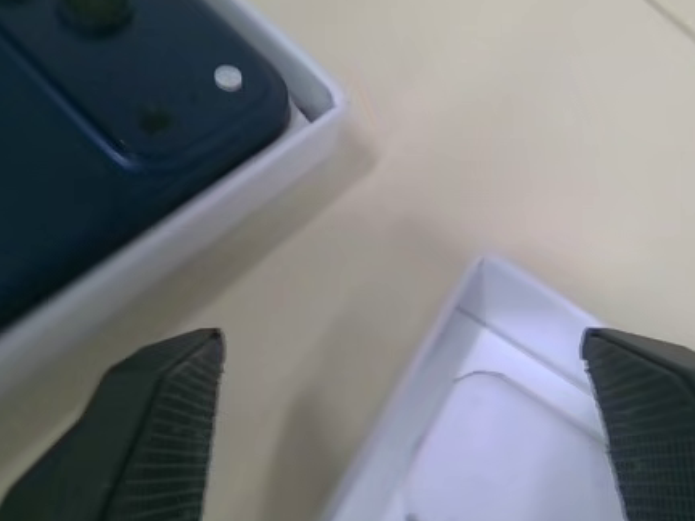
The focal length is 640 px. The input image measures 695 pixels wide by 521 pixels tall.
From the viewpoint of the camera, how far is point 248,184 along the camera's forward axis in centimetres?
15.0

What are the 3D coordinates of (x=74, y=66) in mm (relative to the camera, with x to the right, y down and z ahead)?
(-59, -42, 141)

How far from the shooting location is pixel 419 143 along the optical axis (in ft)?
0.623

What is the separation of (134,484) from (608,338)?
6.9cm

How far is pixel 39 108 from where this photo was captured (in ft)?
0.444

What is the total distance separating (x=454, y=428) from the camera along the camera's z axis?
0.150 m

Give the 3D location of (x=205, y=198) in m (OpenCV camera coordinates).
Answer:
(-0.031, -0.014, 0.142)

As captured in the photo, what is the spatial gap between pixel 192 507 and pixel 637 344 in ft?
0.210

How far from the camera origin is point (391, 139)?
0.615ft

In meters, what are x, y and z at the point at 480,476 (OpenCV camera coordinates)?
(0.031, 0.050, 0.144)

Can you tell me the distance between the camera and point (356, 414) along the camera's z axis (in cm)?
14.7

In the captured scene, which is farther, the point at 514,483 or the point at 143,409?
the point at 514,483

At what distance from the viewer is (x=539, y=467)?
15.0cm

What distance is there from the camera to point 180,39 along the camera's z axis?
0.152 m

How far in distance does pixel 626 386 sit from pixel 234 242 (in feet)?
0.332

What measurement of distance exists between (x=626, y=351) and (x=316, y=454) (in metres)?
0.075

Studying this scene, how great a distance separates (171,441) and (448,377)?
9.6cm

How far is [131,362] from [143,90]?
0.081 meters

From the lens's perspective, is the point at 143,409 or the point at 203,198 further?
the point at 203,198

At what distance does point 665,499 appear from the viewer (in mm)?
75
